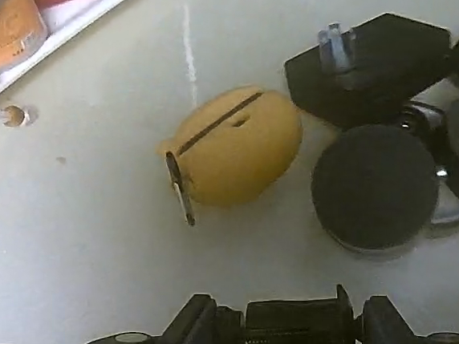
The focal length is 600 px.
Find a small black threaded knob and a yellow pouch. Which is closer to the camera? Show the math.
Small black threaded knob: pixel (293, 333), depth ≈ 15.4 cm
Yellow pouch: pixel (237, 157), depth ≈ 27.5 cm
Comparison: 15.4 < 27.5
Answer: small black threaded knob
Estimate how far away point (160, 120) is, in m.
0.331
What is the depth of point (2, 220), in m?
0.286
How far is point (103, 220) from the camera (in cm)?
29.4
